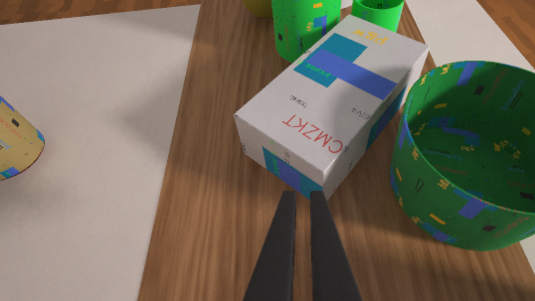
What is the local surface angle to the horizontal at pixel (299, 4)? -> 90 degrees.
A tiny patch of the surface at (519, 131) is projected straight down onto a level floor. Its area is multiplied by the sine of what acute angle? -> 5 degrees.
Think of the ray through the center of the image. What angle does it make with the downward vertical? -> 34 degrees.
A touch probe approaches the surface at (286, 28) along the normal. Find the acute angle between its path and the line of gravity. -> 90 degrees.
